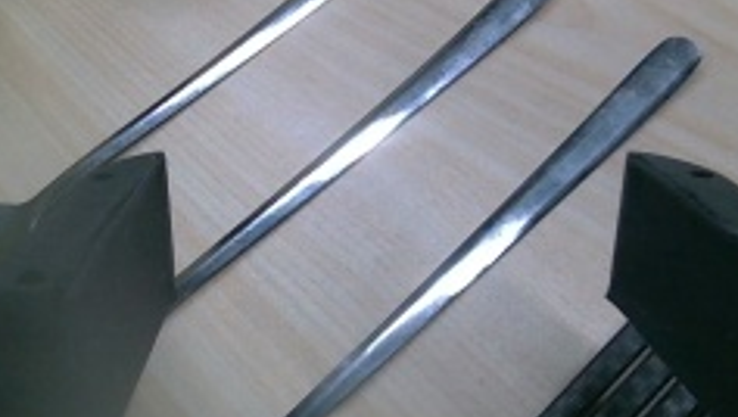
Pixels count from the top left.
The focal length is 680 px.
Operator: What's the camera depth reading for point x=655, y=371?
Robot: 12.8 centimeters
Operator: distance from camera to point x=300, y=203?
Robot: 15.6 centimeters
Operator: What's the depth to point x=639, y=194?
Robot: 9.1 centimeters
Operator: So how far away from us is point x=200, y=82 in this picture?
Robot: 17.6 centimeters
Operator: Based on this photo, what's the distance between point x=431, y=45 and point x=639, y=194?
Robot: 9.1 centimeters
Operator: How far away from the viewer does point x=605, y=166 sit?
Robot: 15.0 centimeters
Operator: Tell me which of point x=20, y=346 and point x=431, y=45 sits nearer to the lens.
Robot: point x=20, y=346
